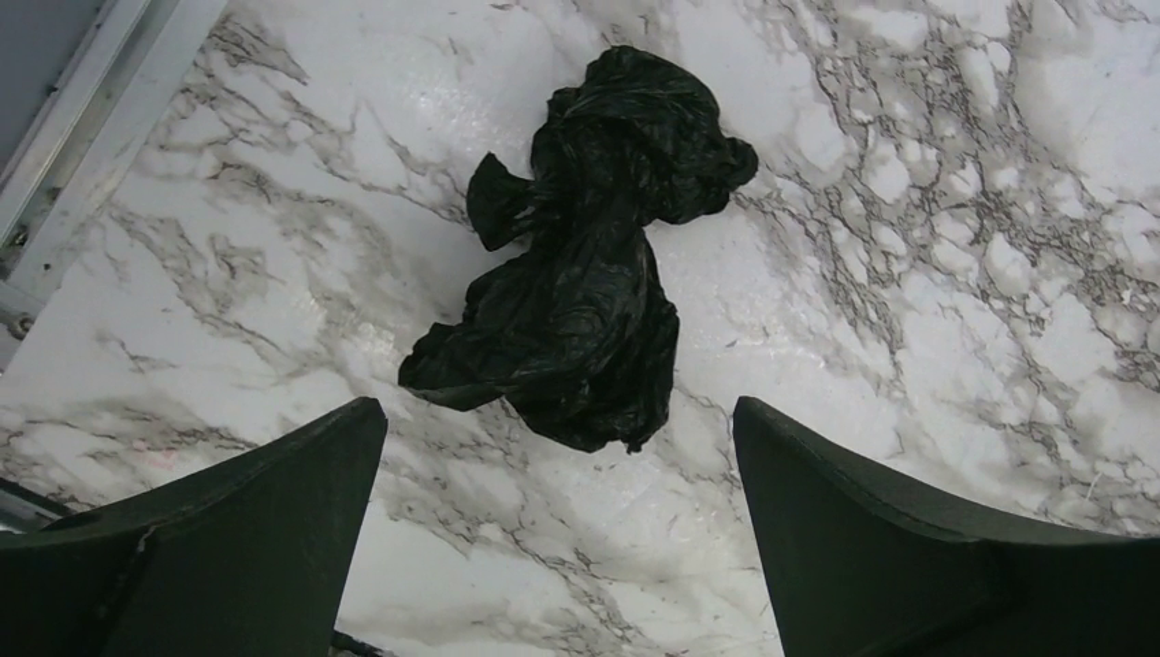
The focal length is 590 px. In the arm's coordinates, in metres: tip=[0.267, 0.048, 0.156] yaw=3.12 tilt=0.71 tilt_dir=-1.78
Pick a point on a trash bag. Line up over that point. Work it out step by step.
Trash bag: at (561, 342)
Where the gripper would land: (534, 356)
Error right in the image ~ 0.010 m
Error up in the image ~ 0.005 m
Image right, in the arm's axes = (cos(yaw), sin(yaw)) = (cos(3.12), sin(3.12)) = (-1.000, 0.022)
Image up, in the arm's axes = (-sin(yaw), cos(yaw)) = (-0.022, -1.000)
Move = error right * image right + error up * image up = 0.010 * (-1.000, 0.022) + 0.005 * (-0.022, -1.000) = (-0.010, -0.005) m
New position = tip + move = (0.267, 0.048) + (-0.010, -0.005) = (0.257, 0.043) m
Distance to move = sqrt((-0.010)**2 + (-0.005)**2) = 0.011 m
Already lined up (within 0.02 m)? 0.011 < 0.02, so yes
